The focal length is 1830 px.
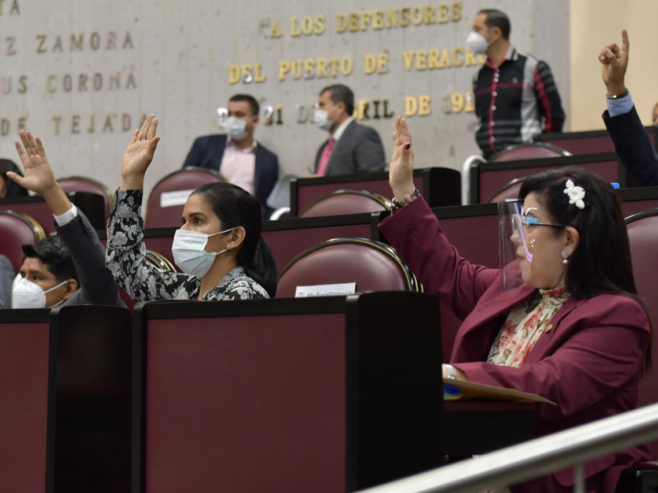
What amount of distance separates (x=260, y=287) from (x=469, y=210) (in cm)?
75

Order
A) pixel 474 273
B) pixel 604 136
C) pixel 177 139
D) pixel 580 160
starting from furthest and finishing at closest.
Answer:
pixel 177 139
pixel 604 136
pixel 580 160
pixel 474 273

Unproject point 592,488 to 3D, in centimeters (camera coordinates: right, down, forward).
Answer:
(47, 44, 330)

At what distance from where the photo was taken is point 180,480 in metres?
3.25

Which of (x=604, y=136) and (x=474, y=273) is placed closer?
(x=474, y=273)

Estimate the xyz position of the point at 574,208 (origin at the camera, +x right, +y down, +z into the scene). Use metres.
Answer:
(0.49, -0.08, 3.66)

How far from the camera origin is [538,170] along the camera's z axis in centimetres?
680

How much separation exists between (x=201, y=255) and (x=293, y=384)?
1.82 meters

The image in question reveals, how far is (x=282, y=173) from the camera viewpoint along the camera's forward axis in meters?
12.2

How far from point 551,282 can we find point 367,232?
1706 mm

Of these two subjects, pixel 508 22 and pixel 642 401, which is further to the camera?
pixel 508 22

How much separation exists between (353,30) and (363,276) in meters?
7.70

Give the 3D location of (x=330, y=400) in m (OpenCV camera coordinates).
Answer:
(0.00, 0.25, 2.93)

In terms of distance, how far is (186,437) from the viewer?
10.7 ft

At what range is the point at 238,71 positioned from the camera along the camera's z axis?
1245 cm

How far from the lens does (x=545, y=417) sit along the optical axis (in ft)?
10.9

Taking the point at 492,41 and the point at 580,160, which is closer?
the point at 580,160

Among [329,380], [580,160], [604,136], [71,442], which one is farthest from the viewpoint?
[604,136]

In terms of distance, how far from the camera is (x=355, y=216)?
5.46 meters

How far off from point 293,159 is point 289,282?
760 cm

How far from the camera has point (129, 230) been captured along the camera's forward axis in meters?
4.98

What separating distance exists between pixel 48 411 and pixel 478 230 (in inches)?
71.5

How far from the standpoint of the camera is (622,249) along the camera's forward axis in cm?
364
